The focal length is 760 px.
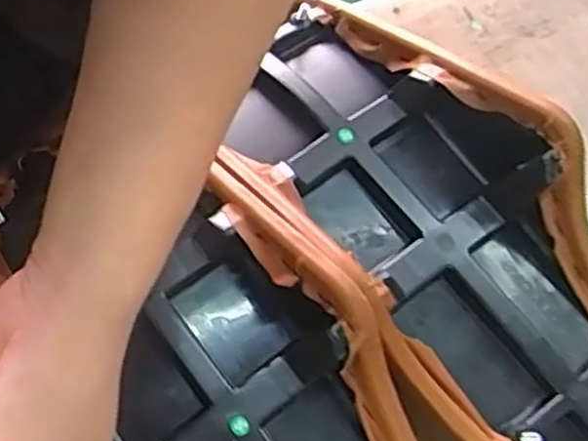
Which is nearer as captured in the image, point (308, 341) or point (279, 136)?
point (308, 341)

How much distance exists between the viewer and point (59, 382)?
11.86 inches

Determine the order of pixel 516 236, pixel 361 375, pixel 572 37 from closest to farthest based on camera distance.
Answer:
pixel 361 375, pixel 516 236, pixel 572 37

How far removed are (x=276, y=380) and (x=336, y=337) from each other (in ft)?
0.20

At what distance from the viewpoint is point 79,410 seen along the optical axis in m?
0.31

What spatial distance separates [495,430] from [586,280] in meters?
0.12

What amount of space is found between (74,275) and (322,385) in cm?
22.8

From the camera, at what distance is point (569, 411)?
50.8 centimetres

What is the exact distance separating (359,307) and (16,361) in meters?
0.20

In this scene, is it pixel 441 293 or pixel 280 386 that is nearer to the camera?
pixel 280 386

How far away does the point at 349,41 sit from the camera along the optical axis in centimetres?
59.7

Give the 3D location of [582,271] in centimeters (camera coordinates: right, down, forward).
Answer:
(18.1, 3.2, 54.9)

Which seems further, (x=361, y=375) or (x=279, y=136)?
(x=279, y=136)

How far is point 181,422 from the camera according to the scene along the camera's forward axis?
1.563 ft

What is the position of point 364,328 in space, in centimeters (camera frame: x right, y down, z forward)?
(3.5, 5.8, 43.3)

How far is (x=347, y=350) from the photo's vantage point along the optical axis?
1.442 ft

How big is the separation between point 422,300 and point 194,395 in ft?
0.53

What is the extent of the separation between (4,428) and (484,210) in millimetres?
359

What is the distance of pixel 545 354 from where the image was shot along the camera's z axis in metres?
0.51

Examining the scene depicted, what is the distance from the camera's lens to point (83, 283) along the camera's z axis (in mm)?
303

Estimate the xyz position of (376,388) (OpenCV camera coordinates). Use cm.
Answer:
(4.4, 9.6, 46.4)

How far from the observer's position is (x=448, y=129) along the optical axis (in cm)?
56.5

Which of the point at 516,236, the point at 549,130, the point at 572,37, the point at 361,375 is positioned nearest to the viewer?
the point at 361,375
